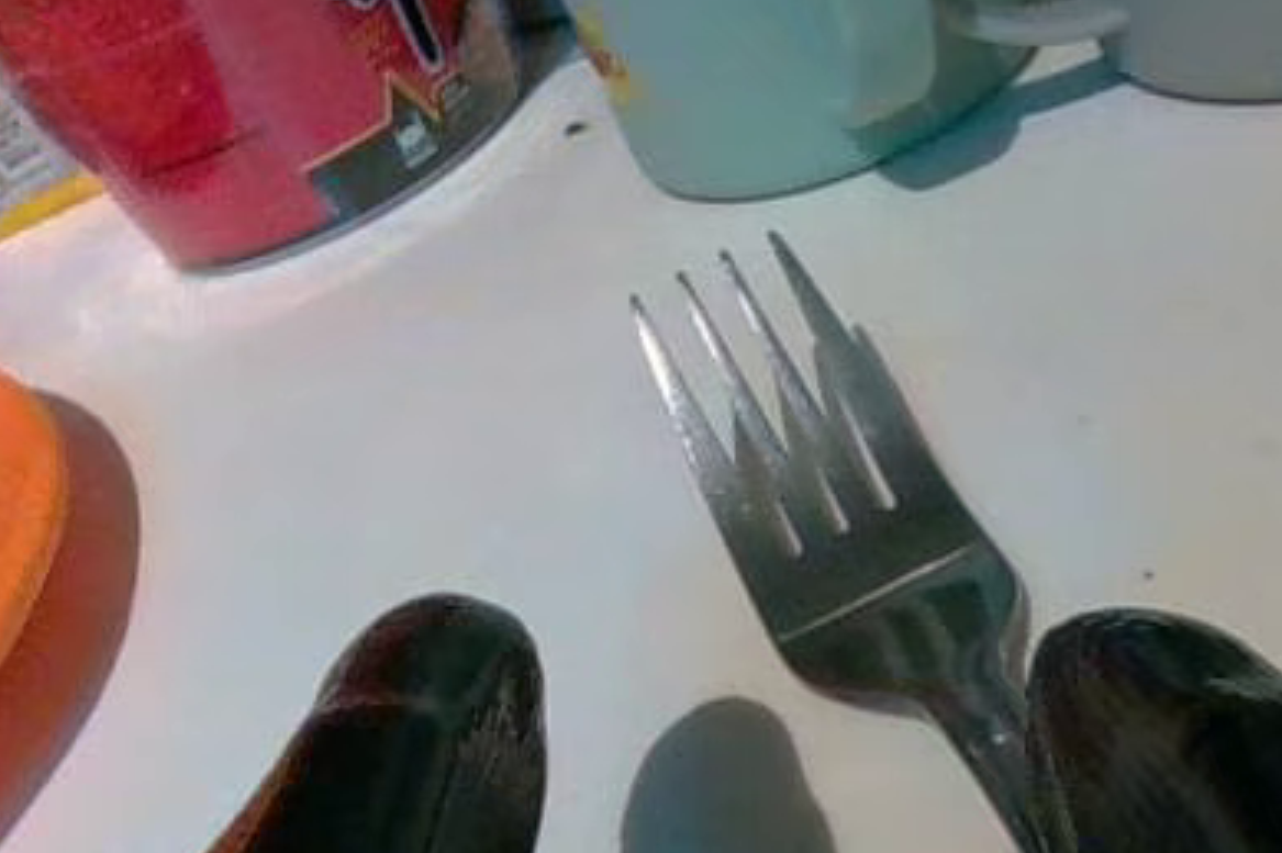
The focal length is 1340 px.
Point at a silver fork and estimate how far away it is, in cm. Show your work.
Position in the image: (884, 591)
Endpoints: (773, 641), (971, 517)
Apparent size = √((971 − 773)² + (641 − 517)²) = 234 px
True size ≈ 2.5 cm
Distance from the camera = focal length × true size ÷ apparent size = 1340 × 2.5 ÷ 234 = 14.3 cm
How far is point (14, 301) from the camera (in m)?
0.363
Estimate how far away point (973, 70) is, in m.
0.207
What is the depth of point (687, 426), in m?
0.181
